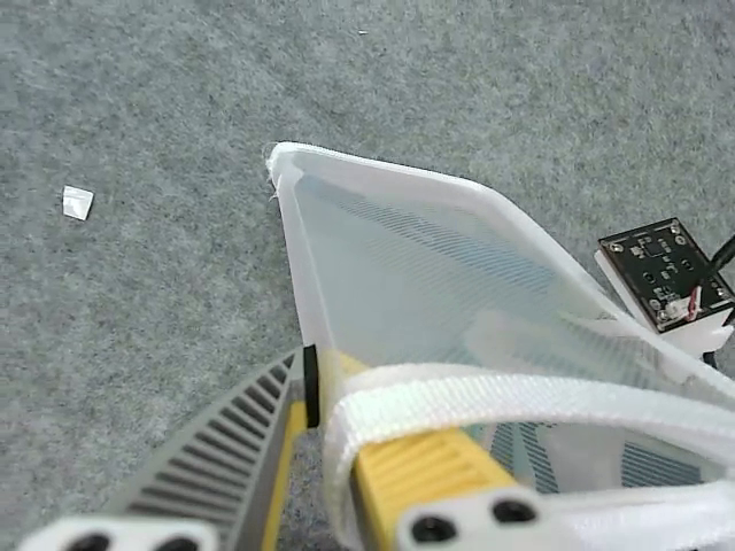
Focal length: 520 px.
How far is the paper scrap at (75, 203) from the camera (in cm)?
24.3
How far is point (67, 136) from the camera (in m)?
0.254
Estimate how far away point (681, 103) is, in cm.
33.1
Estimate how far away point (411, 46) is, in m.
0.294
